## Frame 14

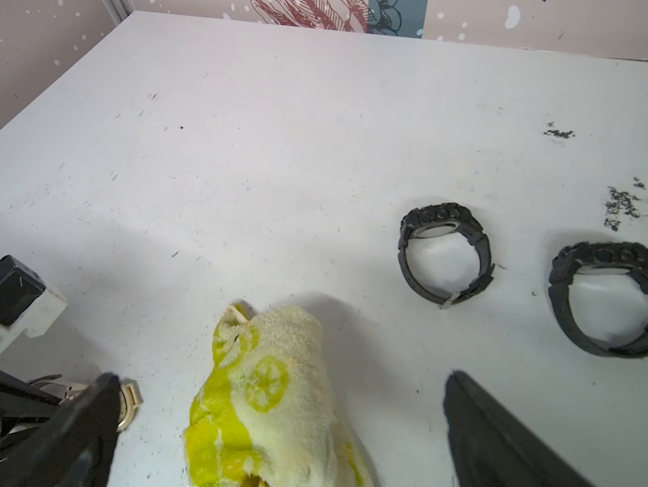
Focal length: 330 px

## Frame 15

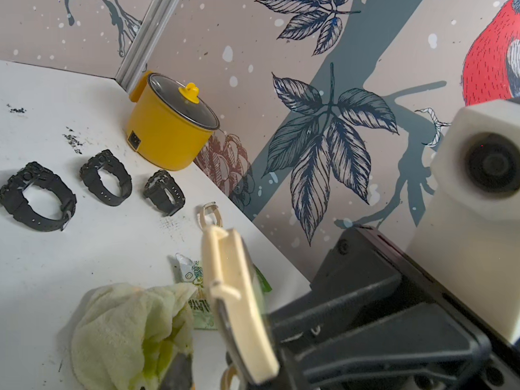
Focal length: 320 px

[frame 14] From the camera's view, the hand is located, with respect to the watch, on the left.
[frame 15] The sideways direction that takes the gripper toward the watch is left.
